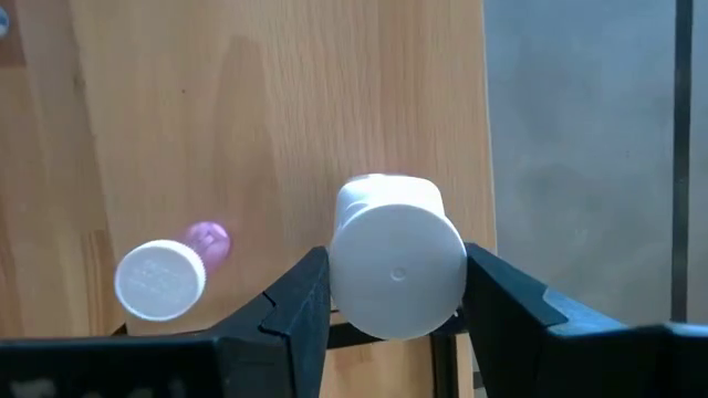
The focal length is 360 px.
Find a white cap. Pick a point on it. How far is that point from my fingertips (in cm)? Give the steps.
Where the fingertips would meet: at (395, 259), depth ≈ 10.9 cm
White cap: at (160, 274), depth ≈ 11.7 cm
Ahead = object depth − fingertip depth = 11.7 − 10.9 = 0.8 cm
Right of the fingertips ≈ -7.6 cm
Down from the fingertips ≈ 0.7 cm
Total distance = √(ahead² + right² + down²) = √(0.8² + (-7.6)² + 0.7²) = 7.7 cm
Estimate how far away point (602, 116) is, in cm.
131.0
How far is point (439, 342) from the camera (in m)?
0.36
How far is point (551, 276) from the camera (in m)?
1.36
